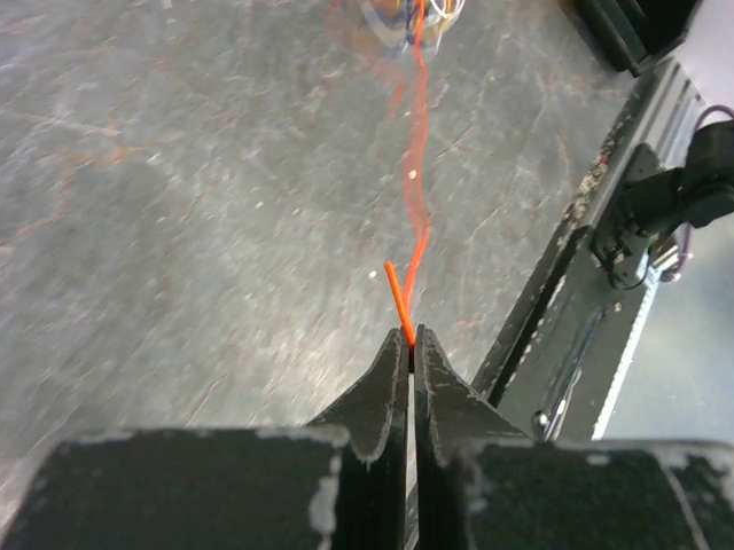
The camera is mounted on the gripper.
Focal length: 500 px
Find the distance between point x=360, y=76 and the camera. In camera coordinates, point x=360, y=76 has a depth of 0.410 m.
Calculate the distance from point x=360, y=76 to point x=484, y=471. From point x=360, y=76 to point x=484, y=471 it is 0.418 m.
Is the gap between the camera and point x=352, y=411 smaller than 0.04 m? Write 1 for yes and 0 for no. 0
At what distance from the camera does point x=704, y=305 appear? Point x=704, y=305 appears at a camera distance of 0.599 m.
Which is closer to the camera if you compare point x=484, y=471 and point x=623, y=32? Looking at point x=484, y=471 and point x=623, y=32, what sits nearer the lens is point x=484, y=471.
From the viewpoint of this shot, is point x=421, y=135 under 0.76 m away? Write 1 for yes and 0 for no. 1
Need depth of point x=79, y=486 from the camera. By my estimate, point x=79, y=486 is 0.033 m from the camera.
